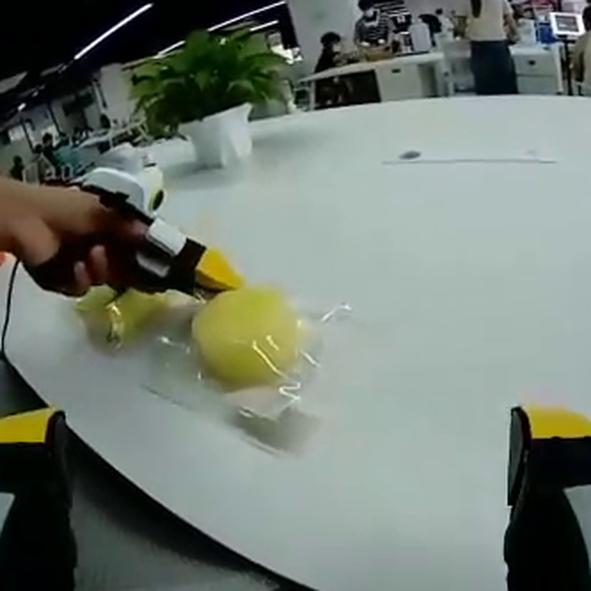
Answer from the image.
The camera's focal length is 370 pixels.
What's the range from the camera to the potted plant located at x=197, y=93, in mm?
Around 758 mm.
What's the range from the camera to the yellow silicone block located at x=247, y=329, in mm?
Around 260 mm.
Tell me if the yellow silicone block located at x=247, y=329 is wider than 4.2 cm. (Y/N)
Y
